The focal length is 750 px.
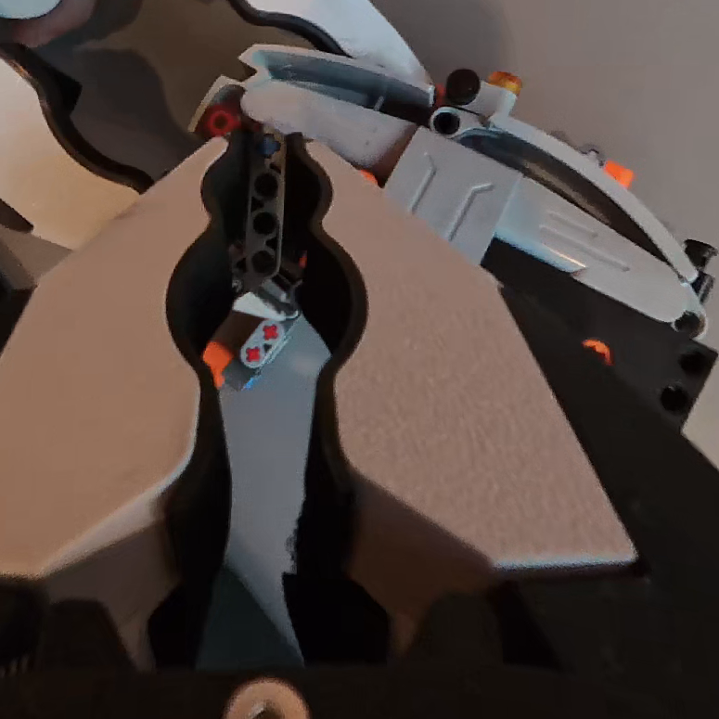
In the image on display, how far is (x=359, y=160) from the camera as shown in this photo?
6.25 inches

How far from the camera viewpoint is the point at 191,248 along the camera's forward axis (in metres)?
0.10

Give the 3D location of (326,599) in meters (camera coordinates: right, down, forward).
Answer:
(-0.012, 0.065, 0.235)

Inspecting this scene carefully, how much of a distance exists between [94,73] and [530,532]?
22.2 centimetres

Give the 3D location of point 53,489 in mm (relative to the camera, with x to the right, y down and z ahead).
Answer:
(-29, 11, 71)

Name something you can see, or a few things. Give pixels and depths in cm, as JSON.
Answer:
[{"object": "beam", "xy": [263, 214], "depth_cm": 14.1}, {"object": "model", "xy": [497, 195], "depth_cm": 15.4}]

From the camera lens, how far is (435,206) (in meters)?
0.15

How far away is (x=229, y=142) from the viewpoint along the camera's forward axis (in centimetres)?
11.9

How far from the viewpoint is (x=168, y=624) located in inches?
8.79

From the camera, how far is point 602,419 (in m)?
0.08

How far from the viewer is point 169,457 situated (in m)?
0.07

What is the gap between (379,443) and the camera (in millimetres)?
79
